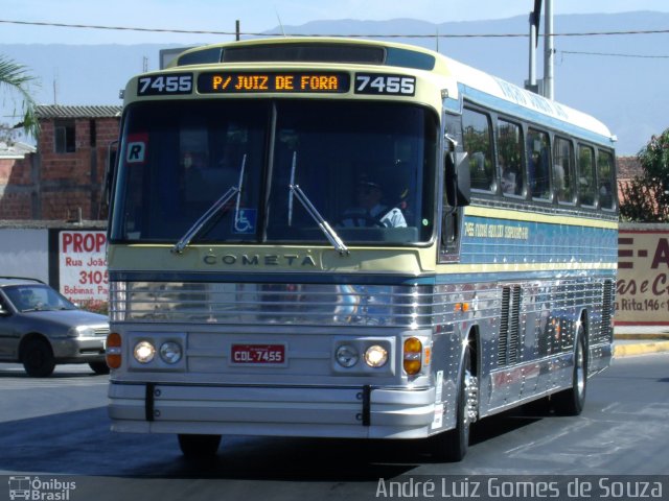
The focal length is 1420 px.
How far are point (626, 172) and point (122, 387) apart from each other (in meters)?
58.1

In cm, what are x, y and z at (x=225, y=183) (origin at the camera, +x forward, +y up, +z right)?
(1041, 49, -80)

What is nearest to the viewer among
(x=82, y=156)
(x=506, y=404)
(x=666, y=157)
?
(x=506, y=404)

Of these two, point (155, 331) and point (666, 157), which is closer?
point (155, 331)

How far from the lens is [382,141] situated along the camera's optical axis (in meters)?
10.4

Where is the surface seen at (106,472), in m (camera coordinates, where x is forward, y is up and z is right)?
(11.17, -1.75, -1.80)

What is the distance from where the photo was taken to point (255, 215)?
10.3 m

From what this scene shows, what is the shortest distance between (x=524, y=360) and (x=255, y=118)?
4.66m

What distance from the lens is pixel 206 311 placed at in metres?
10.3

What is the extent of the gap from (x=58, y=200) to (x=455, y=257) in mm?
38956

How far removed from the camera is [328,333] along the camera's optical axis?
10156mm

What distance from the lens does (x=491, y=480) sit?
1079 centimetres

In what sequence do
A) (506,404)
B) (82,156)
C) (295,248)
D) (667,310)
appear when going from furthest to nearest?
(82,156) > (667,310) > (506,404) > (295,248)

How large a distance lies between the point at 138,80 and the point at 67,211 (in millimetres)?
38070

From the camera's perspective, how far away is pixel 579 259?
1638 centimetres

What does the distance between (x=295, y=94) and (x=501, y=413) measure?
7.13 m

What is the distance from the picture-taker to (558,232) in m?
15.2

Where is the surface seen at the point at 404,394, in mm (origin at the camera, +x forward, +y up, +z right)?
(10070, -1019, 493)

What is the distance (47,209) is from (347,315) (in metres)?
39.9

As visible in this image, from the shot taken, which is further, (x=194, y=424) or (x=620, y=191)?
(x=620, y=191)

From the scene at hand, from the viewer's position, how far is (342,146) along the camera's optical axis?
10367 millimetres

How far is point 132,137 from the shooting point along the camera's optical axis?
424 inches

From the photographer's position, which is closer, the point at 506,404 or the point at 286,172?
the point at 286,172
